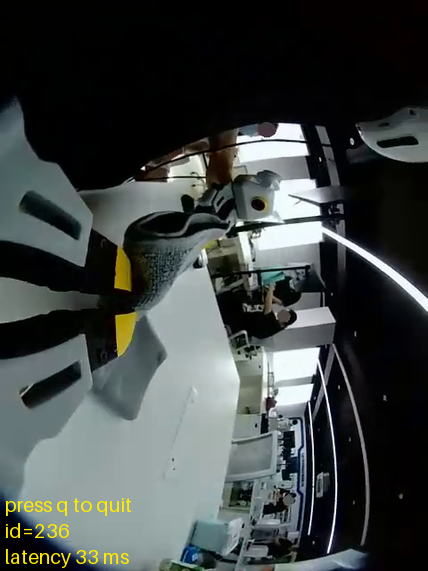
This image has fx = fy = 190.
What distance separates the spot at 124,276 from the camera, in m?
0.09 m.
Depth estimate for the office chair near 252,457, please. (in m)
0.83 m.
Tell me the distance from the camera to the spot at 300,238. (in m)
4.19 m.
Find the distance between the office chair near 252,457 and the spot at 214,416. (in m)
0.58 m.
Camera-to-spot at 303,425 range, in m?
4.94 m.
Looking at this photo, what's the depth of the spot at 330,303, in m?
4.32 m.
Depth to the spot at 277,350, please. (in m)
4.45 m.
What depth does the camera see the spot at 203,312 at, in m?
0.71 m.
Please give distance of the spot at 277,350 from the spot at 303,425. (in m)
3.47 m.
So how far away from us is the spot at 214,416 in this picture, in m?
0.65 m.
